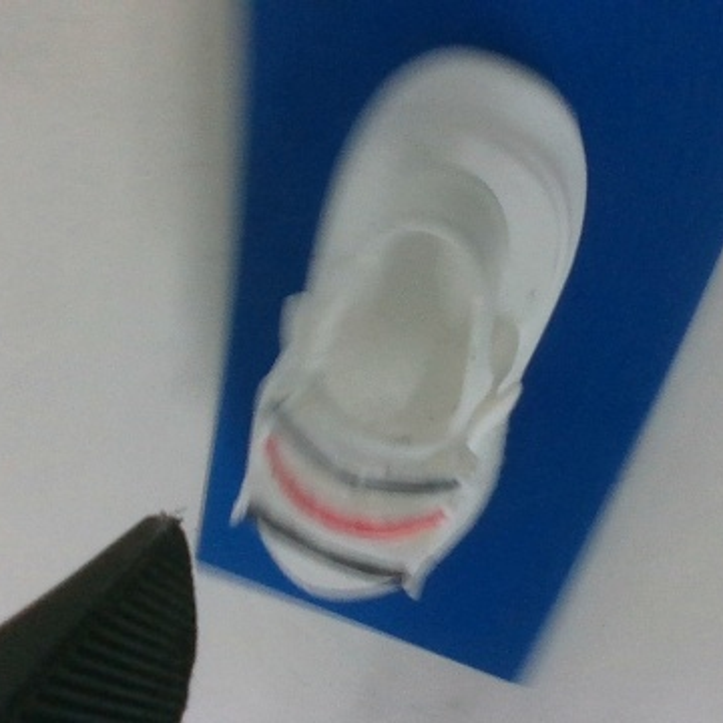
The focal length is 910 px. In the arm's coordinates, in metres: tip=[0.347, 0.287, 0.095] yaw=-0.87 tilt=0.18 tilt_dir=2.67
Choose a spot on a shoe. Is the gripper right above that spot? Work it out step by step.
Shoe: at (422, 344)
Spot straight below the gripper: (500, 376)
Gap right in the image: about -0.016 m
Gap up in the image: about 0.006 m
Image right, in the arm's axes = (cos(yaw), sin(yaw)) = (cos(-0.87), sin(-0.87)) = (0.645, -0.764)
Image up, in the arm's axes = (-sin(yaw), cos(yaw)) = (0.764, 0.645)
Move = gap right * image right + gap up * image up = -0.016 * (0.645, -0.764) + 0.006 * (0.764, 0.645) = (-0.006, 0.016) m
New position = tip + move = (0.347, 0.287) + (-0.006, 0.016) = (0.341, 0.303) m
Distance to move = sqrt((-0.006)^2 + 0.016^2) = 0.017 m
Lined up (within 0.02 m)? 0.017 < 0.02, so yes
